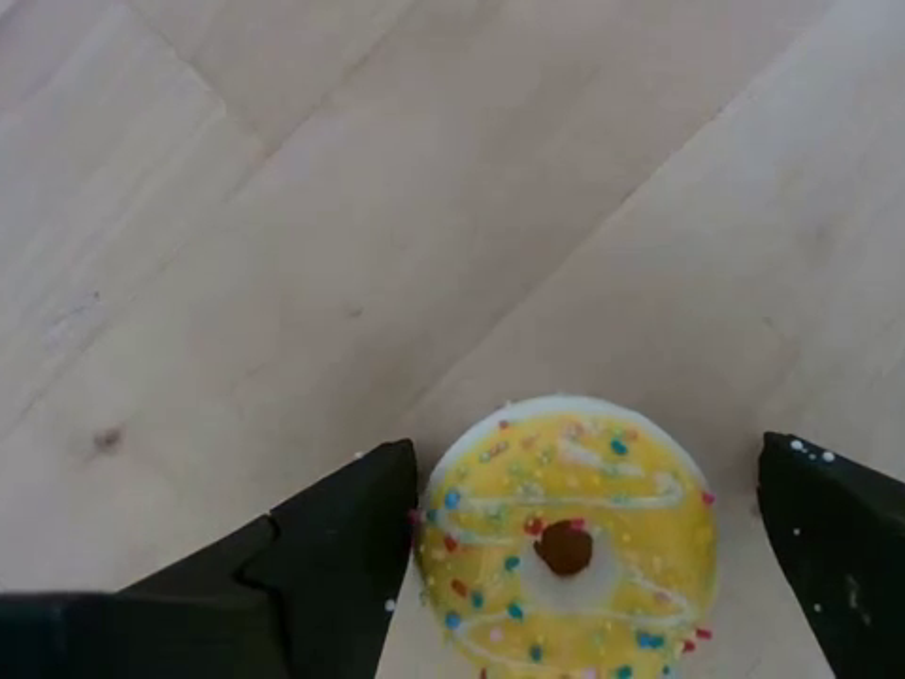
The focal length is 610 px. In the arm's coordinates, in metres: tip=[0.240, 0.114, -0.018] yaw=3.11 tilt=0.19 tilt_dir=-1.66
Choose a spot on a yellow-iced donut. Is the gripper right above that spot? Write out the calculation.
Yellow-iced donut: at (564, 538)
Where the gripper would land: (581, 451)
Gap right in the picture ≈ -0.005 m
Gap up in the picture ≈ -0.009 m
Picture right, in the arm's axes = (cos(yaw), sin(yaw)) = (cos(3.11), sin(3.11)) = (-1.000, 0.032)
Picture up, in the arm's axes = (-sin(yaw), cos(yaw)) = (-0.032, -1.000)
Move = gap right · picture right + gap up · picture up = -0.005 · (-1.000, 0.032) + (-0.009) · (-0.032, -1.000) = (0.005, 0.009) m
New position = tip + move = (0.240, 0.114) + (0.005, 0.009) = (0.245, 0.123) m
Length of the move = √(0.005² + 0.009²) = 0.010 m
Lined up (within 0.02 m)? 0.010 < 0.02, so yes
